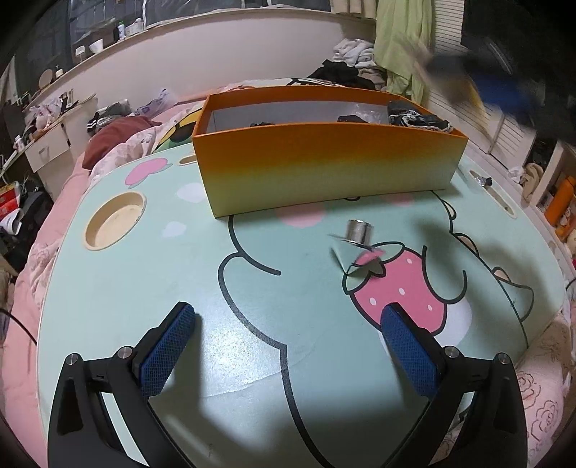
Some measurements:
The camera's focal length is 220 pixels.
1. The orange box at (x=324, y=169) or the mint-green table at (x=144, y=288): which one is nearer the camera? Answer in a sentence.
The mint-green table is closer to the camera.
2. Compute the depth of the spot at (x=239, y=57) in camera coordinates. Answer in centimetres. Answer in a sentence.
It's 94.3cm away.
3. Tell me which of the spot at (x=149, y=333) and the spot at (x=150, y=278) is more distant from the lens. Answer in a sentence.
The spot at (x=150, y=278), it's more distant.
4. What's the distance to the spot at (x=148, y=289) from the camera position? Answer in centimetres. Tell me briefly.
Close to 12.2cm.
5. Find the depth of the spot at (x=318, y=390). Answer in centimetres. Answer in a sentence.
The spot at (x=318, y=390) sits about 9.2cm away.
